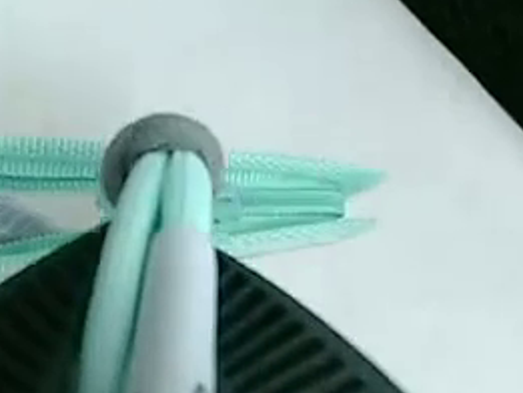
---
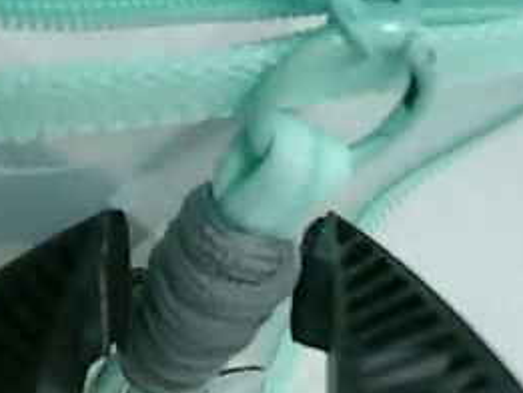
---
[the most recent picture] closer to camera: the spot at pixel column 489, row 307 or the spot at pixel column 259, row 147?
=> spot at pixel column 259, row 147
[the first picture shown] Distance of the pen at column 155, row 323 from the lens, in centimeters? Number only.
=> 10.7
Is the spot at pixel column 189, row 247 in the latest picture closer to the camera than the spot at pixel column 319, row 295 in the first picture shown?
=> Yes
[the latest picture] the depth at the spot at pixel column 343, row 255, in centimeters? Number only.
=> 12.8
